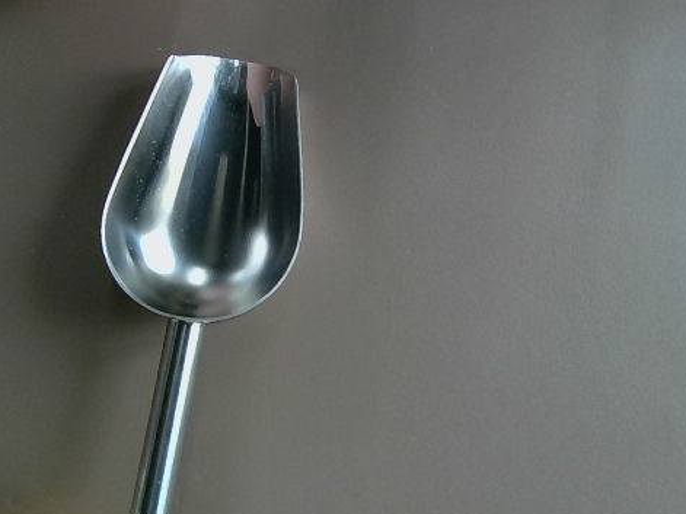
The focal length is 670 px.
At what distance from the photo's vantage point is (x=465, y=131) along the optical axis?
377 millimetres

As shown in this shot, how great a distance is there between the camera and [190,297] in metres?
0.334

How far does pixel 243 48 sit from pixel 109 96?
79 mm

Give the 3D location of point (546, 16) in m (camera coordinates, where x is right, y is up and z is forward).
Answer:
(0.114, 0.135, 0.382)

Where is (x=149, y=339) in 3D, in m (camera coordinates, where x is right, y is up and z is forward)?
(-0.106, -0.045, 0.363)

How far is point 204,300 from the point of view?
33.5 centimetres

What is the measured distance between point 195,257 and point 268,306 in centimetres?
4.9

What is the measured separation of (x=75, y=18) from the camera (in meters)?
0.366

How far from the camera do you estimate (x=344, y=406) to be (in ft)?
1.207

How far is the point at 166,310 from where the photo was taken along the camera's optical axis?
1.037 feet

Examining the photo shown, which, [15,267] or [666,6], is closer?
[15,267]

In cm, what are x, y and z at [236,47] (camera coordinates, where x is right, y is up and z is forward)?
(-5.9, 11.7, 37.1)

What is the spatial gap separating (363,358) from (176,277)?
110 millimetres

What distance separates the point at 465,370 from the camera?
0.372 metres

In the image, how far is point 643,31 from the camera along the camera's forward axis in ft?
1.262

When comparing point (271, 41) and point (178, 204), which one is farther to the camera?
point (271, 41)

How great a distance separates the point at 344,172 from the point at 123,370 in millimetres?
162

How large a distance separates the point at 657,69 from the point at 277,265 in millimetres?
240

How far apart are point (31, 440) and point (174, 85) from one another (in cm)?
20.6

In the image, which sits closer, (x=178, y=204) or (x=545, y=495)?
(x=178, y=204)

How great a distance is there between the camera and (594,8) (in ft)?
1.258
